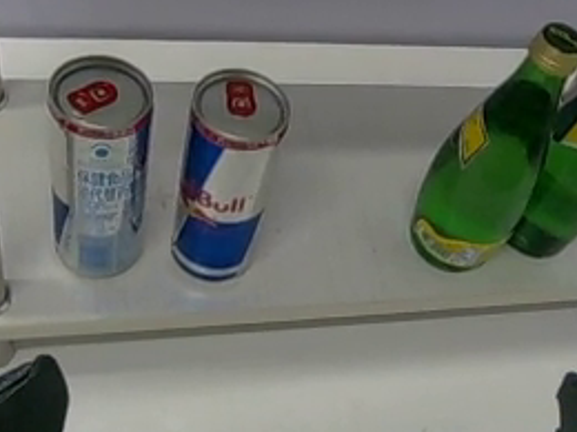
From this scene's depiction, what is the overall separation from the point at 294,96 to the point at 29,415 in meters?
0.54

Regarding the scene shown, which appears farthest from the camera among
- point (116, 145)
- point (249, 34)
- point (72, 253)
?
point (249, 34)

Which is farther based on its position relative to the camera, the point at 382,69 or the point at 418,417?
the point at 382,69

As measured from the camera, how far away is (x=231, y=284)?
548mm

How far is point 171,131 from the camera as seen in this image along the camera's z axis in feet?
2.02

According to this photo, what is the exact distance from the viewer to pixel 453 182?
21.18 inches

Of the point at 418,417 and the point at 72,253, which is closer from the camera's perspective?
the point at 72,253

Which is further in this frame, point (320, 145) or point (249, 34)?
point (249, 34)

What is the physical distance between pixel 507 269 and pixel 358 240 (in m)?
0.11

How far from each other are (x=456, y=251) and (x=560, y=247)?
9.2 centimetres

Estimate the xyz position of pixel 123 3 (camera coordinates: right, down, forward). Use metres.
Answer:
(-0.134, -0.173, 0.733)

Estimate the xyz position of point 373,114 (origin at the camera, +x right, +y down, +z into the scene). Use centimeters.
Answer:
(6.6, -7.7, 66.9)

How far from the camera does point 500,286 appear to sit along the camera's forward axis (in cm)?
59.2

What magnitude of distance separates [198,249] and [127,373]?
4.24 inches

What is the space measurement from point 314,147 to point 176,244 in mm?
147

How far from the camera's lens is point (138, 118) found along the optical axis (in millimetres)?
447

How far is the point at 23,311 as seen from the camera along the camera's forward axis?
1.669 feet

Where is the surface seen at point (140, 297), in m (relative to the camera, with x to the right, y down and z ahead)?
(-0.089, 0.050, 0.530)

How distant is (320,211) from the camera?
0.60 m

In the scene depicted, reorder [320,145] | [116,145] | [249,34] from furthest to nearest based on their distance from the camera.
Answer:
[249,34] → [320,145] → [116,145]

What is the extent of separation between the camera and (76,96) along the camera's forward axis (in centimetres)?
44.5

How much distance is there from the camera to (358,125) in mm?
657

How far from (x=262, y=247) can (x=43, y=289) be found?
140mm
